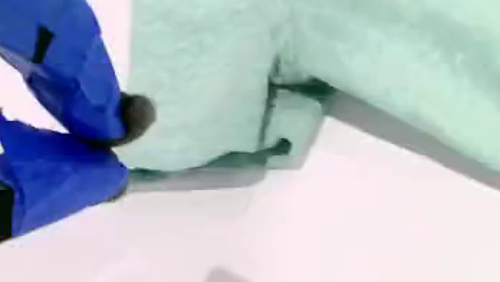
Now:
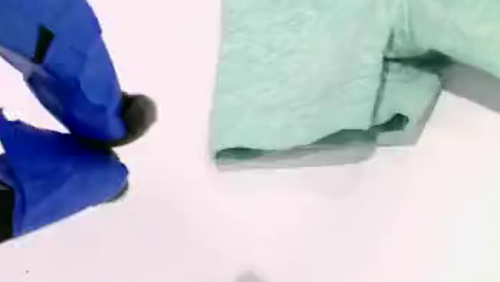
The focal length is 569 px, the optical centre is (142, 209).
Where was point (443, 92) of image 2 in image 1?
[324, 118]
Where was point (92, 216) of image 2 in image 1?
hidden
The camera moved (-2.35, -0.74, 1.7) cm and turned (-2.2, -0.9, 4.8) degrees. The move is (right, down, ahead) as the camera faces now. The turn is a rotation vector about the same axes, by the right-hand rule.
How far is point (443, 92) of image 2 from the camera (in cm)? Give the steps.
In image 1: (324, 118)
Lens distortion: small
Without the rotation = (324, 118) rotated by (2.2, 0.9, -4.8) degrees = (326, 79)
Shift in x = 326 - 443 = -117 px
Pixels from centre = 326 - 142 = 184 px
Depth = (focal length * move right - pixels from centre * move ahead) / shift = (569 * (-2.35) - 184 * 1.7) / (-117) = (-1337.15 - 312.8) / (-117) = -1649.95 / (-117) = 14.1 cm
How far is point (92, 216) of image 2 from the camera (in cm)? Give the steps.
In image 1: hidden, so can't triangulate
Depth ≈ 20.8 cm
